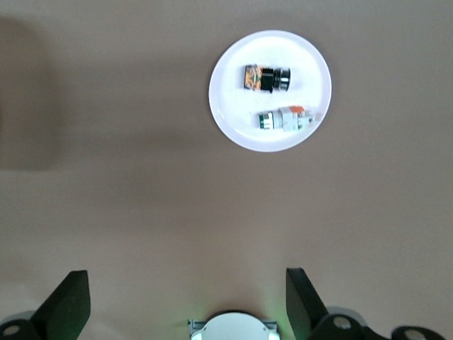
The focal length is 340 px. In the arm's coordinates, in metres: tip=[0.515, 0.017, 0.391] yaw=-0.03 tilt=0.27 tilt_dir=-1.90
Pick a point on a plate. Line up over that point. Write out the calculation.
Plate: pixel (237, 106)
Going straight down, the gripper lands at: (219, 102)
Error right in the image ≈ 0.028 m
Error up in the image ≈ -0.007 m
Image right, in the arm's axes = (cos(yaw), sin(yaw)) = (cos(-0.03), sin(-0.03)) = (1.000, -0.030)
Image up, in the arm's axes = (-sin(yaw), cos(yaw)) = (0.030, 1.000)
Move = error right × image right + error up × image up = 0.028 × (1.000, -0.030) + (-0.007) × (0.030, 1.000) = (0.028, -0.008) m
Target = tip + move = (0.515, 0.017) + (0.028, -0.008) = (0.543, 0.009) m
Length of the move = √(0.028² + (-0.008)²) = 0.029 m
Lined up before moving (within 0.02 m)? 0.029 ≥ 0.02, so no
